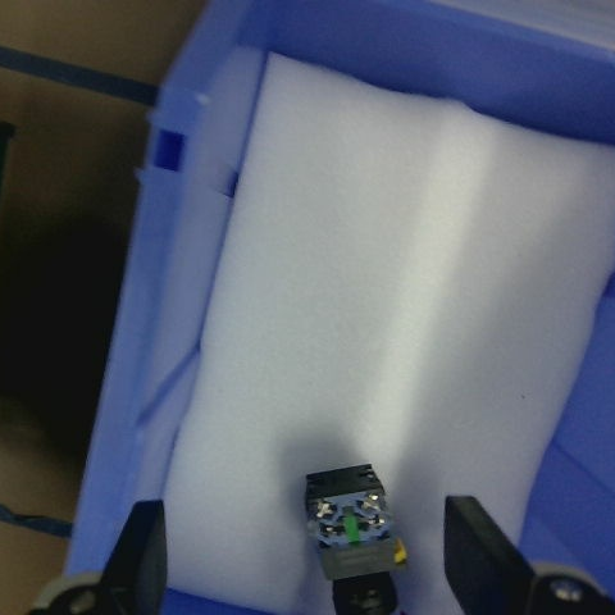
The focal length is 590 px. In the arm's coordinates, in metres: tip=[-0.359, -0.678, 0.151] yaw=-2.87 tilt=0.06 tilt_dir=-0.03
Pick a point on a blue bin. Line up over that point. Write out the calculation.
Blue bin: at (591, 86)
Going straight down, the gripper lands at: (299, 403)
Error right in the image: about 0.122 m
Error up in the image: about 0.141 m
Image right, in the arm's axes = (cos(yaw), sin(yaw)) = (cos(-2.87), sin(-2.87)) = (-0.963, -0.268)
Image up, in the arm's axes = (-sin(yaw), cos(yaw)) = (0.268, -0.963)
Move = error right * image right + error up * image up = 0.122 * (-0.963, -0.268) + 0.141 * (0.268, -0.963) = (-0.080, -0.168) m
Goal = tip + move = (-0.359, -0.678) + (-0.080, -0.168) = (-0.439, -0.846) m
Length of the move = sqrt((-0.080)^2 + (-0.168)^2) = 0.186 m
Already lined up (within 0.02 m)? 0.186 >= 0.02, so no
